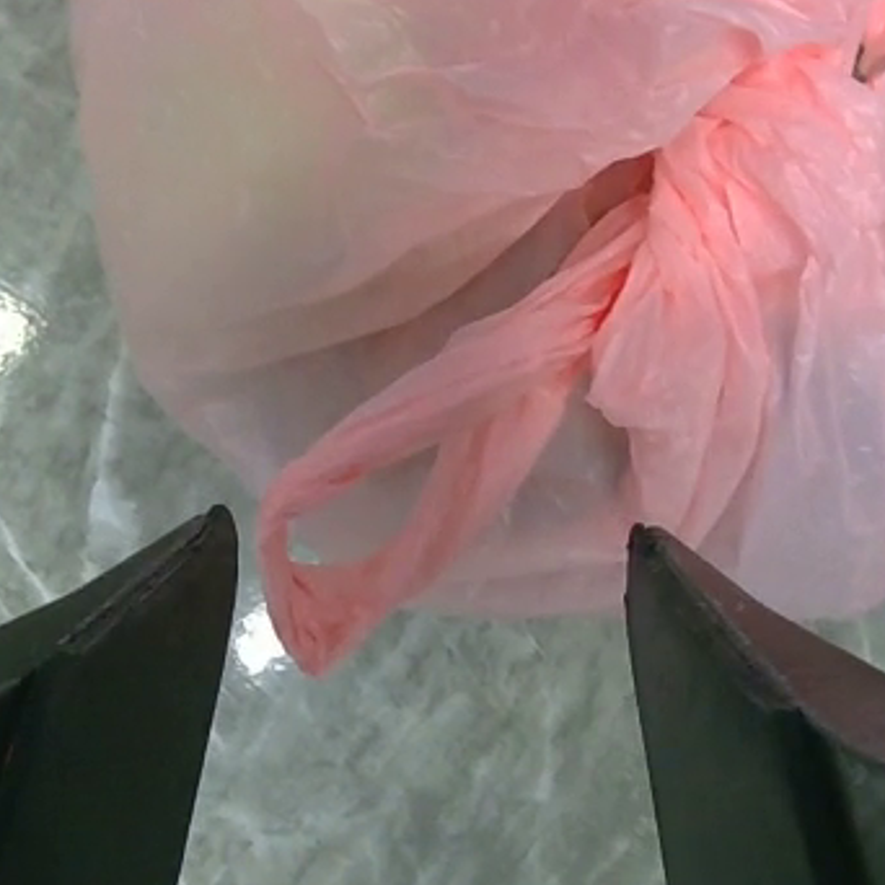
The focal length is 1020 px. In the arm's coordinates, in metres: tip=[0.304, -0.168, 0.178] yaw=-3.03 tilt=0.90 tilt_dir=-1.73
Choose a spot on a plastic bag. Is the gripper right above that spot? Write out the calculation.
Plastic bag: at (718, 301)
Where the gripper would land: (281, 464)
Error right in the image ≈ 0.061 m
Error up in the image ≈ 0.039 m
Image right, in the arm's axes = (cos(yaw), sin(yaw)) = (cos(-3.03), sin(-3.03)) = (-0.994, -0.111)
Image up, in the arm's axes = (-sin(yaw), cos(yaw)) = (0.111, -0.994)
Move = error right × image right + error up × image up = 0.061 × (-0.994, -0.111) + 0.039 × (0.111, -0.994) = (-0.056, -0.046) m
Target = tip + move = (0.304, -0.168) + (-0.056, -0.046) = (0.248, -0.214) m
Length of the move = √((-0.056)² + (-0.046)²) = 0.072 m
Lined up (within 0.02 m)? 0.072 ≥ 0.02, so no
